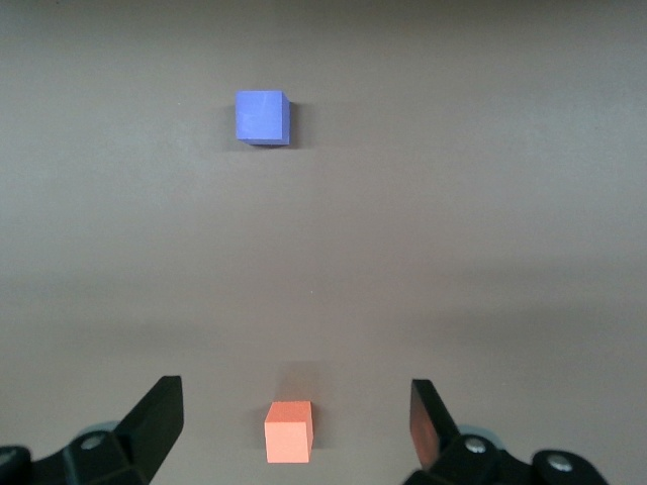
Input: From where this photo was taken, how far away is the orange block at pixel column 288, row 431 in centimetres?
Output: Close to 55.7 centimetres.
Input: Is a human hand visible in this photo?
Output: No, none is visible.
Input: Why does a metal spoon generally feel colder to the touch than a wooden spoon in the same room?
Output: Metal conducts heat away from the skin more quickly than wood does.
Input: Please tell me whether pixel column 282, row 102 or pixel column 349, row 387 is farther from the camera.
Output: Pixel column 349, row 387 is farther.
Input: depth check: the purple block at pixel column 263, row 117 vs pixel column 263, row 459, which is farther
Output: Pixel column 263, row 459 lies farther out.
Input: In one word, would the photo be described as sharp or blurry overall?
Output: Sharp
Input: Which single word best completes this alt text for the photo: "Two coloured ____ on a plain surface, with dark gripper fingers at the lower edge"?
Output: Cubes
